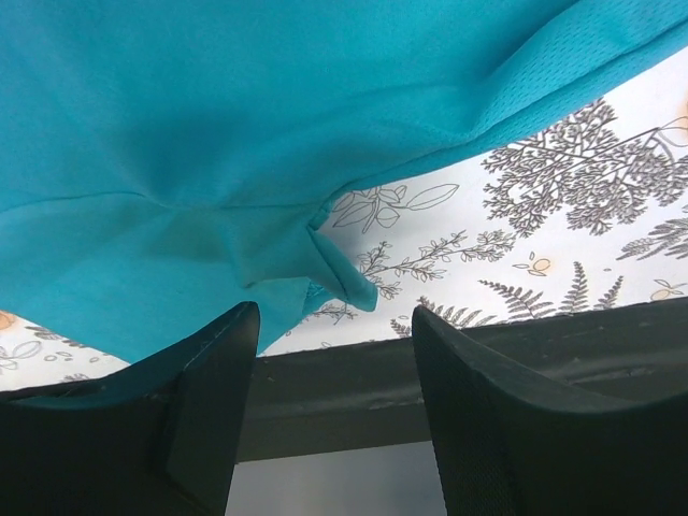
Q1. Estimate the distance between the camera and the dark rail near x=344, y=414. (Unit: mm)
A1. 269mm

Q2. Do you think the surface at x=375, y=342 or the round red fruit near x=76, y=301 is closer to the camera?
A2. round red fruit not visible

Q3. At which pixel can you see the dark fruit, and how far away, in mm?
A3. no dark fruit visible

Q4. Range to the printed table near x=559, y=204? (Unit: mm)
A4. 168mm

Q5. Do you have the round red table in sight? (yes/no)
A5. no

